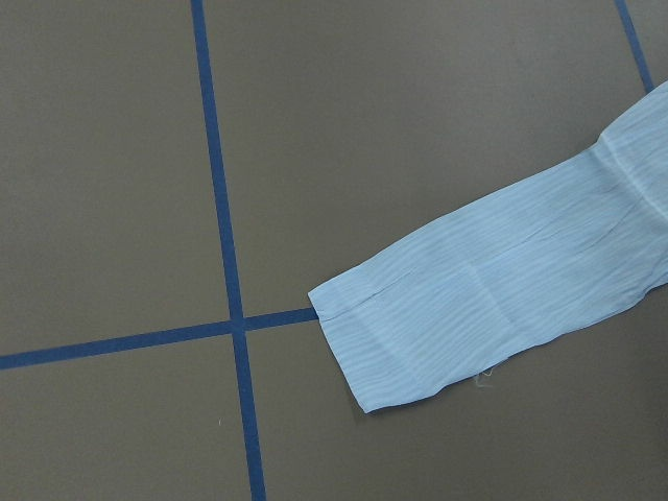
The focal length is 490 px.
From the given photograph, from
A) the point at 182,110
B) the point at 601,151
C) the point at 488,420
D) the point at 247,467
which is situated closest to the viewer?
the point at 247,467

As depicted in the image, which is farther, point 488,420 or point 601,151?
point 601,151

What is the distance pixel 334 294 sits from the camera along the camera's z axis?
1.235 ft

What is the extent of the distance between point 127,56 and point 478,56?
1.000ft

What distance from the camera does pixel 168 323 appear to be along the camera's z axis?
14.22 inches

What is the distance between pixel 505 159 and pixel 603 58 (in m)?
0.15

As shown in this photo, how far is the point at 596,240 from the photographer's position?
409 mm

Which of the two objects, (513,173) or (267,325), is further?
(513,173)

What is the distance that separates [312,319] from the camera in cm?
37.3

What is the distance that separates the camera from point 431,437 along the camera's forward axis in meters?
0.36

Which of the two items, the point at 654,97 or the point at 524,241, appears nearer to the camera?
the point at 524,241

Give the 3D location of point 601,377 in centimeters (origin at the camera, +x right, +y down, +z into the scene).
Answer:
(21.2, 9.8, 38.5)

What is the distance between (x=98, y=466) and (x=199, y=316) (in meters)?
0.12

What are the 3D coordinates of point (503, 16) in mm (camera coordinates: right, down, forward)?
(157, -221, 451)

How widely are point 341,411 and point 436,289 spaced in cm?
11.9

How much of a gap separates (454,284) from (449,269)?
0.041ft

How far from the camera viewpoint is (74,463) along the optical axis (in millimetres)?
334

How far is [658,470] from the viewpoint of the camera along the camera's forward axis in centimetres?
37.3

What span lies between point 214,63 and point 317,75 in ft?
0.29

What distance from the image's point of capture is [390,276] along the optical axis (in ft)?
1.26

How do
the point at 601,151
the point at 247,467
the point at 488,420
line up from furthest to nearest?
the point at 601,151
the point at 488,420
the point at 247,467

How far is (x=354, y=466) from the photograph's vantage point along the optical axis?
1.155 feet

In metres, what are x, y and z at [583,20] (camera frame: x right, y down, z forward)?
(0.237, -0.222, 0.460)
